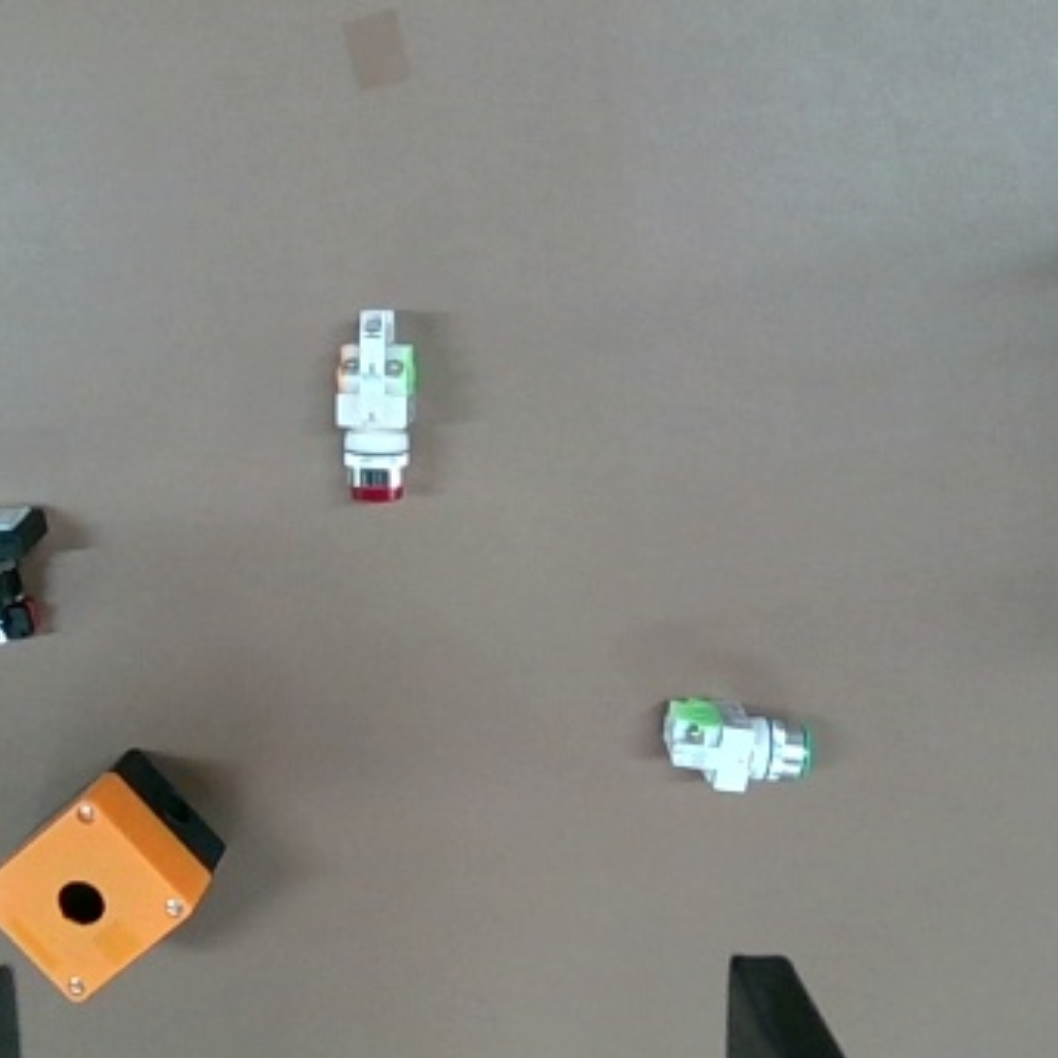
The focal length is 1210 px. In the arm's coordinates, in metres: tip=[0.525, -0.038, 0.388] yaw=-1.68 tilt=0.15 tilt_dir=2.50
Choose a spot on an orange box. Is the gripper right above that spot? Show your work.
Orange box: at (113, 876)
Spot straight below the gripper: (499, 483)
Error right in the image ≈ -0.173 m
Error up in the image ≈ -0.166 m
Image right, in the arm's axes = (cos(yaw), sin(yaw)) = (cos(-1.68), sin(-1.68)) = (-0.109, -0.994)
Image up, in the arm's axes = (-sin(yaw), cos(yaw)) = (0.994, -0.109)
Move = error right × image right + error up × image up = -0.173 × (-0.109, -0.994) + (-0.166) × (0.994, -0.109) = (-0.146, 0.190) m
Target = tip + move = (0.525, -0.038) + (-0.146, 0.190) = (0.379, 0.152) m
Distance to move = √((-0.146)² + 0.190²) = 0.240 m
Lined up (within 0.02 m)? 0.240 ≥ 0.02, so no
